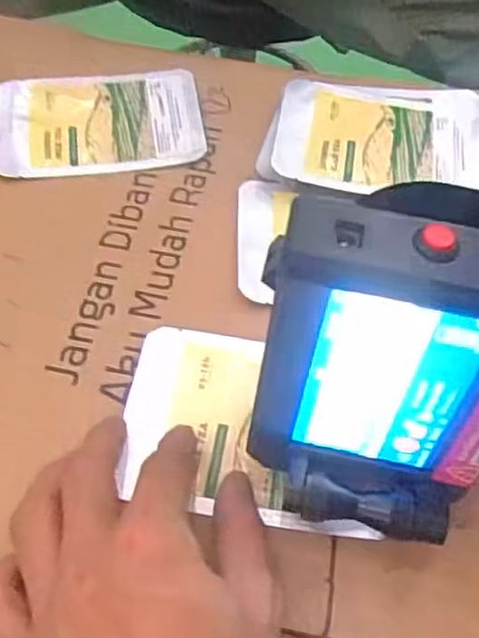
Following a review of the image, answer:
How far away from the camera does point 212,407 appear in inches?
13.31

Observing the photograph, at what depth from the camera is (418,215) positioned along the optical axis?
0.223 meters

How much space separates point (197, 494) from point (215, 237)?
149mm

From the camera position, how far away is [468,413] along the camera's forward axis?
0.247 metres

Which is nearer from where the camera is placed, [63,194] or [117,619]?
[117,619]

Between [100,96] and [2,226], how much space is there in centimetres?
12.0

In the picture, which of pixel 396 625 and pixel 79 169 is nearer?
pixel 396 625

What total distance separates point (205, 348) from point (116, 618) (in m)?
0.151

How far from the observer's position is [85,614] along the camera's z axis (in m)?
0.232

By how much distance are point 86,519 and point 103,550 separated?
0.021 meters

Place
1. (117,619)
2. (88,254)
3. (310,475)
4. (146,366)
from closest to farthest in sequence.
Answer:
(117,619)
(310,475)
(146,366)
(88,254)

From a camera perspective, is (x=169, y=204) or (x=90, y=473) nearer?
(x=90, y=473)

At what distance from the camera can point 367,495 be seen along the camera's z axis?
283 millimetres

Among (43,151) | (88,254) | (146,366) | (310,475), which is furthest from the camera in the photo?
(43,151)

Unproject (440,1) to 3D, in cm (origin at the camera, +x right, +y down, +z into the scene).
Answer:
(15.7, -24.8, 52.6)

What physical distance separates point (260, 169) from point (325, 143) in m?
0.043

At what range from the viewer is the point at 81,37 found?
0.499 m

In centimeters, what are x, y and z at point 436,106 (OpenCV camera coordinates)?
(12.9, -13.8, 44.4)

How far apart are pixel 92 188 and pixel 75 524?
21.9cm

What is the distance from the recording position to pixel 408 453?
27.8cm

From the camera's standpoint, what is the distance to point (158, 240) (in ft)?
1.300

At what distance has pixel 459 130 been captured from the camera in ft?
1.419

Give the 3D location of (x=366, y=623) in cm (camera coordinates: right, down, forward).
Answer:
(5.2, 12.3, 29.3)
